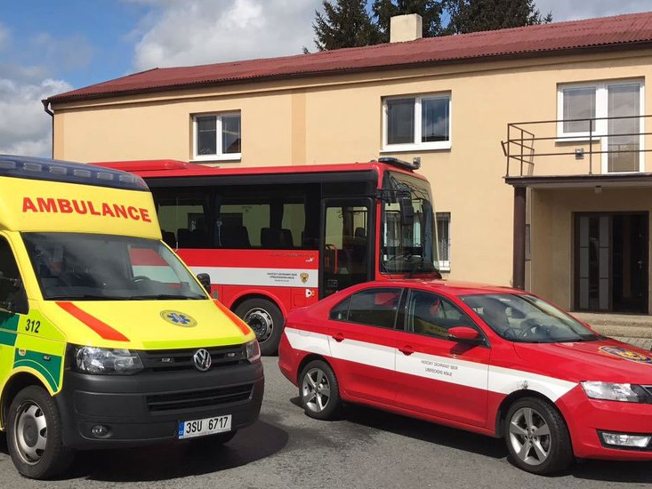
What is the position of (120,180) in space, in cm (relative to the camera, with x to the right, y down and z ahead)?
(-195, -61, 743)

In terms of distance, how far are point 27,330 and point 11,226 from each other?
99 cm

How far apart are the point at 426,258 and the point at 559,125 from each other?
18.8 ft

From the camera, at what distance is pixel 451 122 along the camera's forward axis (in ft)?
58.2

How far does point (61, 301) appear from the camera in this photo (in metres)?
5.97

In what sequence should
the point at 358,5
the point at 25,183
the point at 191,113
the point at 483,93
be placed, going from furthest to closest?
the point at 358,5, the point at 191,113, the point at 483,93, the point at 25,183

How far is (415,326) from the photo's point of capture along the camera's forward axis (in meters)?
7.54

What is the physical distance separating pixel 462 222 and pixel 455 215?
0.22 metres

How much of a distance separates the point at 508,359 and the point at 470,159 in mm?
11396

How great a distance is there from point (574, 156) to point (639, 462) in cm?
1076

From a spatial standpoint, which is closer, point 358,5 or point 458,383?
point 458,383

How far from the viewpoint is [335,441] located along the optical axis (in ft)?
24.0

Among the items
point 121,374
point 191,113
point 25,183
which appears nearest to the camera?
point 121,374

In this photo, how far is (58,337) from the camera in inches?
222

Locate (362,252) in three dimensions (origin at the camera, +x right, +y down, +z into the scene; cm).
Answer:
(56, 12, 1211)

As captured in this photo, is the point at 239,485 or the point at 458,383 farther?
the point at 458,383

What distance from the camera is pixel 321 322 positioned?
8393mm

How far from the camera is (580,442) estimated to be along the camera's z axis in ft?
19.8

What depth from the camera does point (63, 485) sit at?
18.6 ft

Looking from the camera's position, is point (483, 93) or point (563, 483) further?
point (483, 93)

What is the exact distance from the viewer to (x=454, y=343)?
7070 millimetres

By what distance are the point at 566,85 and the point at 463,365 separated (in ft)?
37.7

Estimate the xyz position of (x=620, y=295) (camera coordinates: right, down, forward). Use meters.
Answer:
(6.42, 1.12, 17.36)
